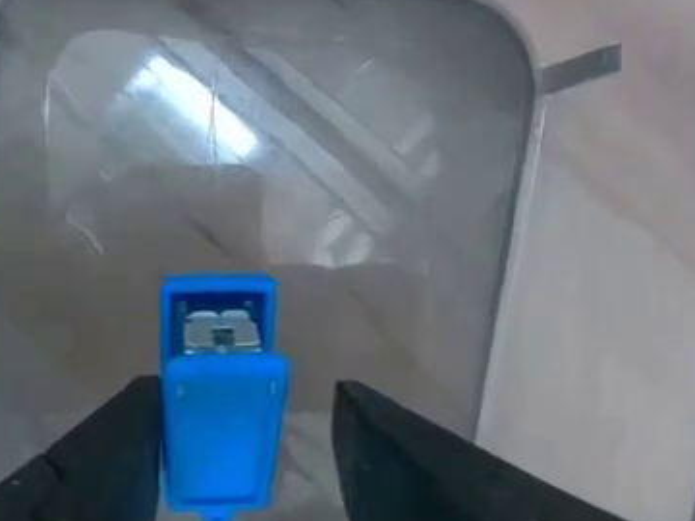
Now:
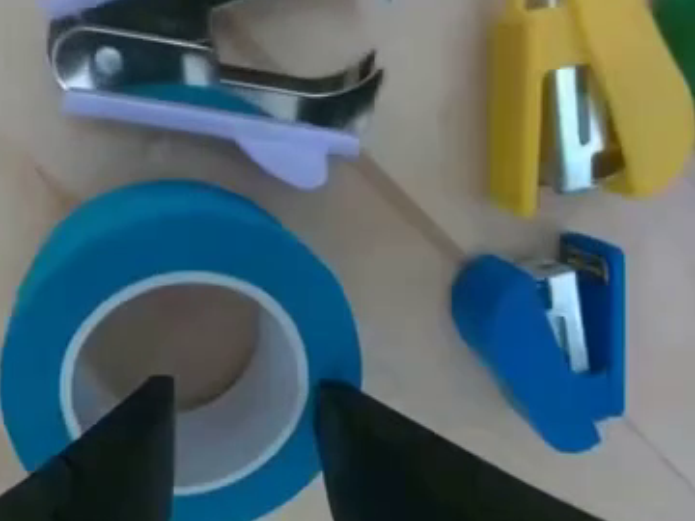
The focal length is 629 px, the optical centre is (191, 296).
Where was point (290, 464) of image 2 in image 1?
out of view
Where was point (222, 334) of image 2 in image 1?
out of view
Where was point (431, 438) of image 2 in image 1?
on the gripper
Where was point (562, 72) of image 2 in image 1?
out of view
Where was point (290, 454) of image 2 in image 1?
out of view
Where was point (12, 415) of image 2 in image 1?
out of view
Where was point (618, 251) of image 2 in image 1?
out of view
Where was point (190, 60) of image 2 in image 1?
out of view
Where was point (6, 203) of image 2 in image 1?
out of view
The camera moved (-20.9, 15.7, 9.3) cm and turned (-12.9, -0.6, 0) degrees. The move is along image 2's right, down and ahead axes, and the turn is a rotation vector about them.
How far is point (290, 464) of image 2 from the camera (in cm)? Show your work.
Match in image 1: out of view, so can't triangulate
Estimated depth ~ 10.8 cm
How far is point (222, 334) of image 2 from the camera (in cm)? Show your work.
Match in image 1: out of view, so can't triangulate
Estimated depth ~ 12.4 cm
